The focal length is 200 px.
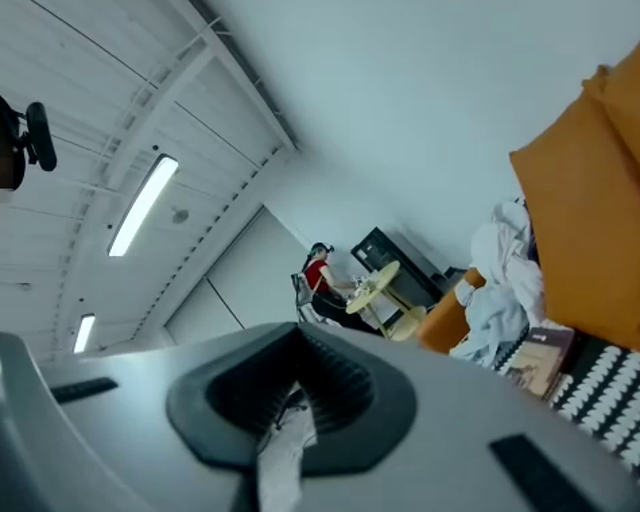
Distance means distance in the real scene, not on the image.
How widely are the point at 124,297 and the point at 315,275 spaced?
9.403 ft

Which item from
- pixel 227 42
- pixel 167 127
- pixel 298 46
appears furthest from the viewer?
pixel 167 127

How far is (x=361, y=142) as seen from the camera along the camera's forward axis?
1.311m

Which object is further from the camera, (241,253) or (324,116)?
(241,253)

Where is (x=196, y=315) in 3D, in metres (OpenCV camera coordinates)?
(-2.096, 1.097, 3.135)

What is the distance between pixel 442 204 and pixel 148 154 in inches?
93.02

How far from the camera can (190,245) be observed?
2.770m

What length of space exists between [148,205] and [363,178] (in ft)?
6.724

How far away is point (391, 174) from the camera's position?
142.9 centimetres

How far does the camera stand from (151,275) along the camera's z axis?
249.3 cm

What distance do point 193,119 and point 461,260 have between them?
9.124ft

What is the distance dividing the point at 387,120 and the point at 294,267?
223.6cm

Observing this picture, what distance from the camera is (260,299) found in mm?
2930

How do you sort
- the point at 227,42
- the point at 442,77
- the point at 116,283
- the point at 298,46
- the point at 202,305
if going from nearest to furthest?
the point at 442,77
the point at 298,46
the point at 227,42
the point at 116,283
the point at 202,305

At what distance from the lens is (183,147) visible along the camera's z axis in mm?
1528

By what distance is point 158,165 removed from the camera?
1.162 metres

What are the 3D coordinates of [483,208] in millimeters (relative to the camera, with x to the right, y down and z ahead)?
(827, -210, 874)

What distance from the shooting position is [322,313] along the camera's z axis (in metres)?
2.138

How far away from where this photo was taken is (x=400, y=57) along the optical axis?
0.472m

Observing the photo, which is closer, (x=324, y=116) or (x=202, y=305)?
(x=324, y=116)

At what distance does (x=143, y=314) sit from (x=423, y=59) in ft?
15.620

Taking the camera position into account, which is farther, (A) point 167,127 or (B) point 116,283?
(B) point 116,283

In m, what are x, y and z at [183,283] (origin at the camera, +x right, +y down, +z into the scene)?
(-2.235, 0.524, 2.979)
